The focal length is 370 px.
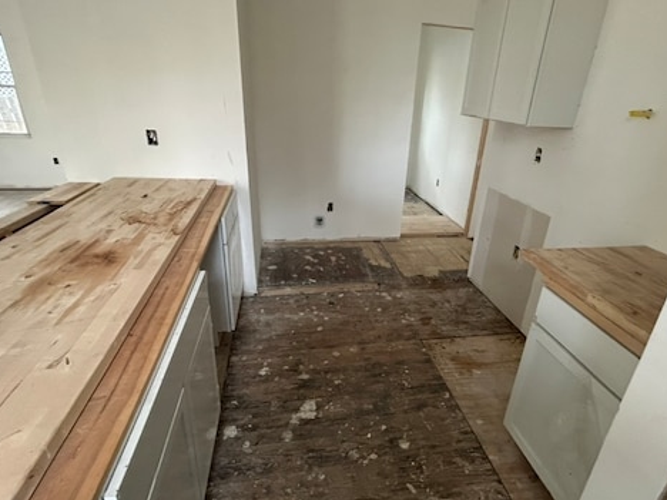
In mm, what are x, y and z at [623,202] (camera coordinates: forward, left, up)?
(1716, -1418, 228)

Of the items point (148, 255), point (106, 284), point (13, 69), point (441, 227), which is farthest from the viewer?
point (13, 69)

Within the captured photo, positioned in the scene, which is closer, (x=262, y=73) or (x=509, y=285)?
(x=509, y=285)

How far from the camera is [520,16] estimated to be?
6.62ft

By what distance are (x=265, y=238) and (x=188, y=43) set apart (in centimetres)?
209

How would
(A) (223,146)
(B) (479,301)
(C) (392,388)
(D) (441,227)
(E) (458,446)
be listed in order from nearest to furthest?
1. (E) (458,446)
2. (C) (392,388)
3. (A) (223,146)
4. (B) (479,301)
5. (D) (441,227)

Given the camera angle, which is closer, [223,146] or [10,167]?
[223,146]

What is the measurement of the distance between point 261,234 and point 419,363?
2167mm

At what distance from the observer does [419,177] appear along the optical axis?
592cm

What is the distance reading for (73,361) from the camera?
0.86m

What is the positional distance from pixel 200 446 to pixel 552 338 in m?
1.39

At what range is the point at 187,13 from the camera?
2.17 m

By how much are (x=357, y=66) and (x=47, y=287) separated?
125 inches

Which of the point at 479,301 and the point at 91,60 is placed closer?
the point at 91,60

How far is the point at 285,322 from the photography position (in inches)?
103

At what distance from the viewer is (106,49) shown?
2.23 m

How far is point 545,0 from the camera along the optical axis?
1.83 metres

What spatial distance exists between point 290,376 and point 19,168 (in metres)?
6.30

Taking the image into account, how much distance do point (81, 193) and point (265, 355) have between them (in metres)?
1.37

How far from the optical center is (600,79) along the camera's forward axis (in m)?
1.83

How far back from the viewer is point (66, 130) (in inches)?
93.5

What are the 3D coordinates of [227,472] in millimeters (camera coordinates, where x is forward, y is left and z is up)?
(1615, 446, -954)

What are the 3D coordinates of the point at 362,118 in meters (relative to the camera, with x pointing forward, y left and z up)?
(3.66, -0.31, 1.30)
